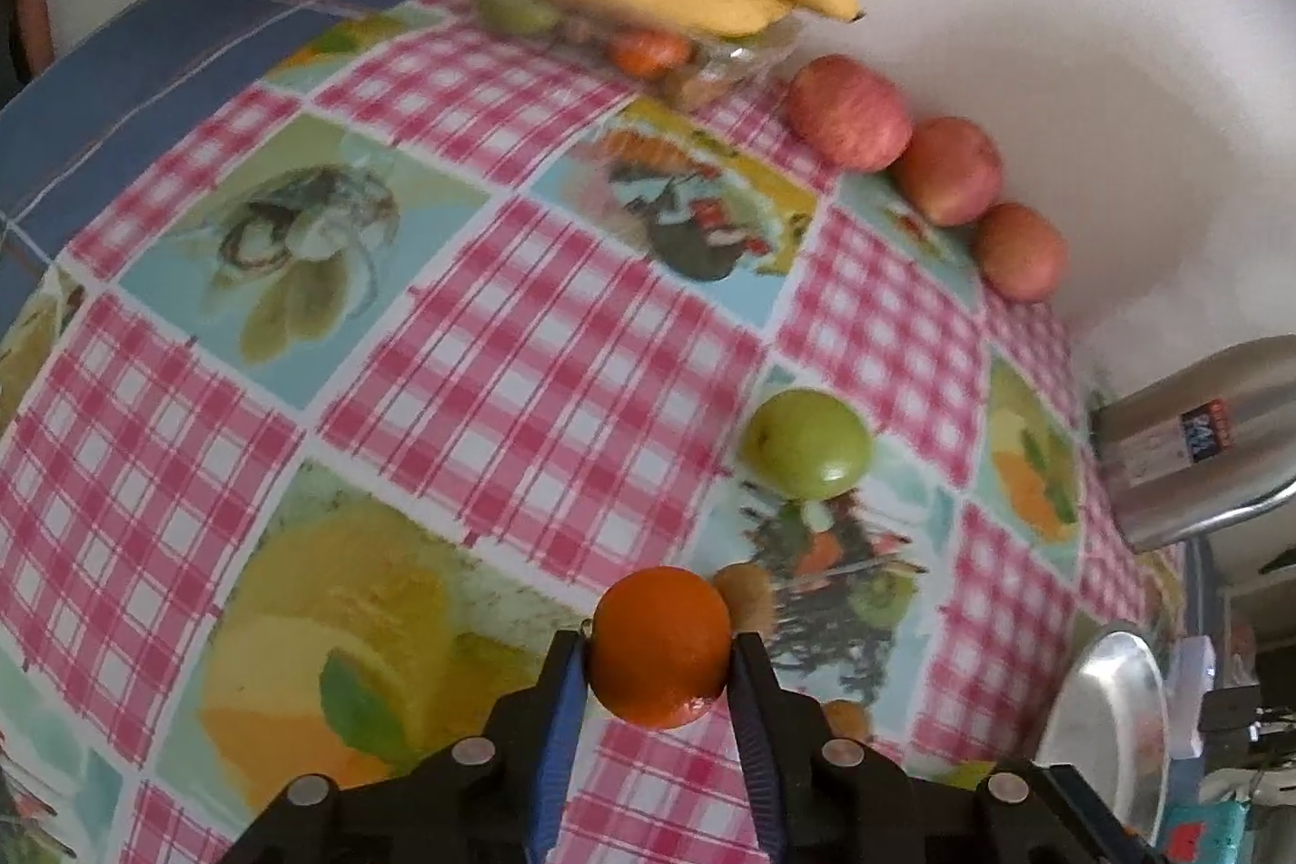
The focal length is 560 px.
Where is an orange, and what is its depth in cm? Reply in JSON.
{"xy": [657, 661], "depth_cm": 10.9}
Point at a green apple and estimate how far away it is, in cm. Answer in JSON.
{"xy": [809, 444], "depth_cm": 17.6}
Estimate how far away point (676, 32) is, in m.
0.20
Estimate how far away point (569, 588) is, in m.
0.17
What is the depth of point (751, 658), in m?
0.11
